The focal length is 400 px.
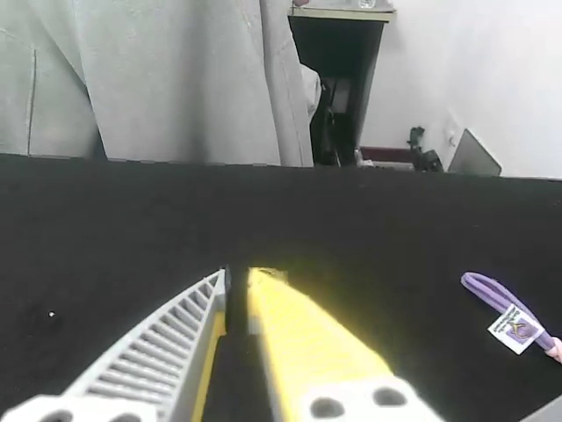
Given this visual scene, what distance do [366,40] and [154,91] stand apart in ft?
3.83

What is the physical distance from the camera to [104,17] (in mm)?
538

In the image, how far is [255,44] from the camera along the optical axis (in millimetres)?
542

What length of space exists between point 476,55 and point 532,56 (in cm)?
25.8

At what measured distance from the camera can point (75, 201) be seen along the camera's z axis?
1.456ft

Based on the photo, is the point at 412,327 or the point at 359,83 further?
the point at 359,83

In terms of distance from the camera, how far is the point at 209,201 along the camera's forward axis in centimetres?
44.4

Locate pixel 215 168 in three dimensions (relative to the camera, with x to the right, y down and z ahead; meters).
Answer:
(-0.070, -0.046, 0.493)

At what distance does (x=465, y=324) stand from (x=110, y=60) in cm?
53.4

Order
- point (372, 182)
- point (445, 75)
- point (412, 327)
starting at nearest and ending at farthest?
point (412, 327), point (372, 182), point (445, 75)

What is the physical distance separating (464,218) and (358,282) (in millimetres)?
158

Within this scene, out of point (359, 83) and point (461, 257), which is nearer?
point (461, 257)

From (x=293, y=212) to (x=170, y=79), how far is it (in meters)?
0.28

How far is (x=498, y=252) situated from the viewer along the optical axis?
0.40m

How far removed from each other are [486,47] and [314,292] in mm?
1368

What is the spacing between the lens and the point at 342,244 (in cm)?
39.8

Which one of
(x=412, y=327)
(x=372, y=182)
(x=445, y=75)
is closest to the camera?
(x=412, y=327)

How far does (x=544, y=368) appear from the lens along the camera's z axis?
307 millimetres

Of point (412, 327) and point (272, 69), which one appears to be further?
point (272, 69)

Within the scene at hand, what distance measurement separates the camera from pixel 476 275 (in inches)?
14.67

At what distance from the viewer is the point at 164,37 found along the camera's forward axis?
1.781 ft

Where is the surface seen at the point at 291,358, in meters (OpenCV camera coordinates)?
(0.004, 0.034, 0.088)

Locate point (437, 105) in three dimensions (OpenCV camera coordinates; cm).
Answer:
(68.9, -41.7, 166.6)
